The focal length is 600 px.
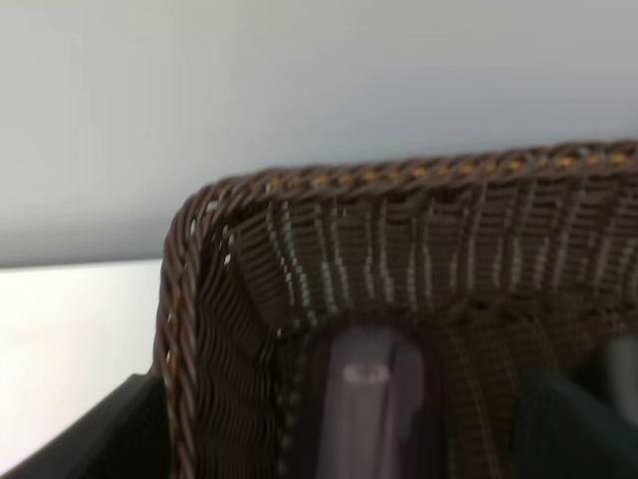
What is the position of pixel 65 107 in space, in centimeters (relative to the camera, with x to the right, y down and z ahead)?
(-11.4, -5.8, 27.5)

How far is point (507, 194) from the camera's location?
0.881 ft

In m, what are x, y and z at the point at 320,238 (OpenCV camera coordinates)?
(0.001, 0.001, 0.281)

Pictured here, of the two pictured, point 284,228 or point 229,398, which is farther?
point 284,228

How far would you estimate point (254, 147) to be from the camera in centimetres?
31.0

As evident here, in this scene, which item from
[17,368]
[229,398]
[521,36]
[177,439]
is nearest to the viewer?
[177,439]

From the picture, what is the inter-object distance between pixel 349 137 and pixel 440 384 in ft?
0.432

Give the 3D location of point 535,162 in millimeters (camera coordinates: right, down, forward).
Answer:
(94, -32, 263)

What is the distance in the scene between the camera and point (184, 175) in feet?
1.055

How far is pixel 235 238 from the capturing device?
0.864ft

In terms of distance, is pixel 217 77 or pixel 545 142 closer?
pixel 217 77

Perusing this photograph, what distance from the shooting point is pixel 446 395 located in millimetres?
299

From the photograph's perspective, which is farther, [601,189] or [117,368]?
[117,368]

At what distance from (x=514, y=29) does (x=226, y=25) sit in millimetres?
123

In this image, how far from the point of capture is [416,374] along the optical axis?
0.933ft

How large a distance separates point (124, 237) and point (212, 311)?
133 millimetres

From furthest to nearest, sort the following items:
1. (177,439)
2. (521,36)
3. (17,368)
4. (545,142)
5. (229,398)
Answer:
(545,142) → (17,368) → (521,36) → (229,398) → (177,439)

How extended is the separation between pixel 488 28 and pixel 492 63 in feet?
0.070

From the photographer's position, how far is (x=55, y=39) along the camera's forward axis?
0.804 feet

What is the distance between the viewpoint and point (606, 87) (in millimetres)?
303

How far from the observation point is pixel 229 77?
0.271 metres

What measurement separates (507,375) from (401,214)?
0.340 ft

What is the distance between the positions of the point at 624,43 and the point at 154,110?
0.217 m
